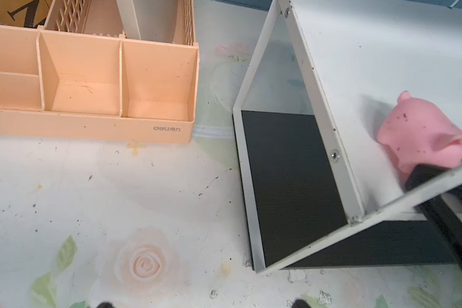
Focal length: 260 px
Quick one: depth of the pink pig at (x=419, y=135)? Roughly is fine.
13 centimeters.

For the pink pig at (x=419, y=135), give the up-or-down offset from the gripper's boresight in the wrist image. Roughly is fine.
Up 4 centimeters.

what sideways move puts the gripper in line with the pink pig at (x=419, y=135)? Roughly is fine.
Right 11 centimeters.

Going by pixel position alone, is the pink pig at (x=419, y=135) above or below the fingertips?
Above.

